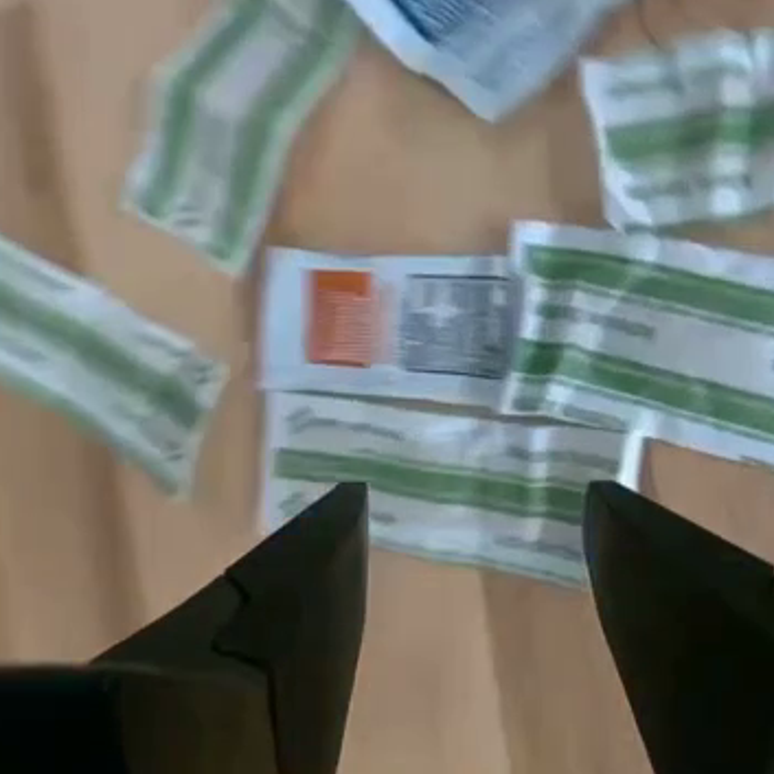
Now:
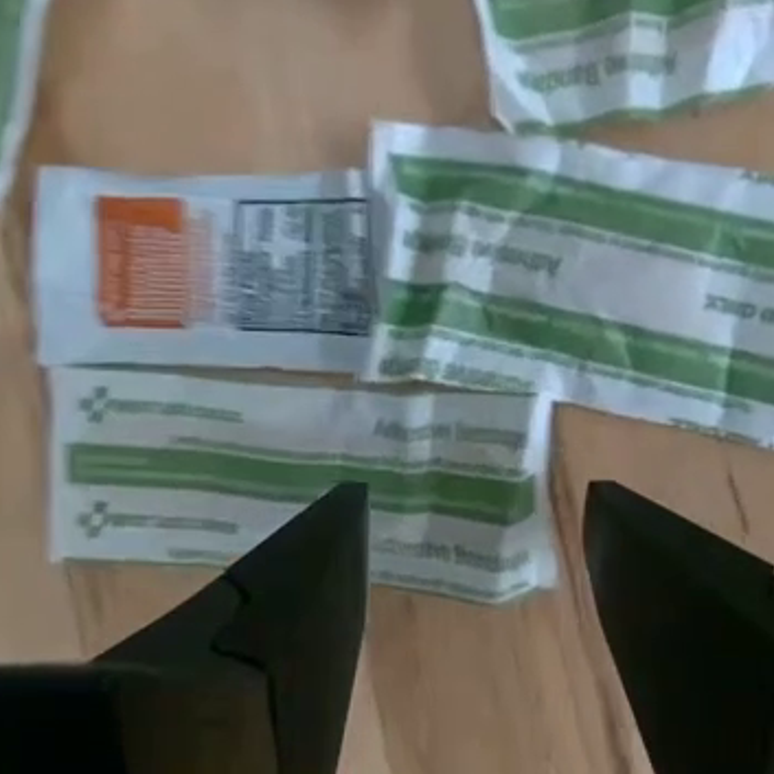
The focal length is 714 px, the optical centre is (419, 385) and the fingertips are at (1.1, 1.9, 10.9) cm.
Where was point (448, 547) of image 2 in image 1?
[558, 545]
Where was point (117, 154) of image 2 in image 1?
[327, 239]
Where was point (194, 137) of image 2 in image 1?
[382, 228]
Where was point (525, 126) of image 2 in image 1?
[629, 226]
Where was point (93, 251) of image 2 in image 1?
[304, 308]
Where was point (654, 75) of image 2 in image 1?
[735, 189]
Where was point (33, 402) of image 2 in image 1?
[255, 416]
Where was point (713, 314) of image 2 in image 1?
out of view
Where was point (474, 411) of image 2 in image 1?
[582, 441]
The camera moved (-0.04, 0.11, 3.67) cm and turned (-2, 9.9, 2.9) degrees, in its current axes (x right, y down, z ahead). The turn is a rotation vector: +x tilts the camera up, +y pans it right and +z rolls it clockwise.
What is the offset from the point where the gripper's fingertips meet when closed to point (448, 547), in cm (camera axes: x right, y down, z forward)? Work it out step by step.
In image 1: (558, 545)
Lens distortion: small
Corrected for the turn = (558, 545) rotated by (2, -9.9, -2.9) degrees = (439, 512)
Shift in y = 512 - 547 = -35 px
Pixels from centre = 512 - 385 = 127 px
Depth = (focal length * move down - pixels from centre * move ahead) / shift = (714 * 0.11 - 127 * 3.67) / (-35) = (78.54 - 466.09) / (-35) = -387.55 / (-35) = 11.1 cm
Right of the camera = (x - centre x) * depth / focal length = (448 - 419) * 11.1 / 714 = 0.5 cm
Down from the camera = (y - centre y) * depth / focal length = (547 - 385) * 11.1 / 714 = 2.5 cm
From the fingertips = (right, down, depth) - fingertips = (0.5, 2.5, 11.1) - (1.1, 1.9, 10.9) = (-0.6, 0.6, 0.2) cm
Between the fingers? yes
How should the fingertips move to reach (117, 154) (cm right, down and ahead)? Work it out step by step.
In image 1: (327, 239)
Lens distortion: small
Corrected for the turn = (327, 239) rotated by (2, -9.9, -2.9) degrees = (188, 215)
Shift in x = 188 - 117 = 71 px
Pixels from centre = 188 - 419 = -231 px
Depth = (focal length * move right - pixels from centre * move ahead) / shift = (714 * (-0.04) - (-231) * 3.67) / 71 = (-28.56 - (-847.77)) / 71 = 819.21 / 71 = 11.5 cm
Right of the camera = (x - centre x) * depth / focal length = (117 - 419) * 11.5 / 714 = -4.9 cm
Down from the camera = (y - centre y) * depth / focal length = (154 - 385) * 11.5 / 714 = -3.7 cm
From the fingertips = (right, down, depth) - fingertips = (-4.9, -3.7, 11.5) - (1.1, 1.9, 10.9) = (-6.0, -5.6, 0.6) cm
Between the fingers? no
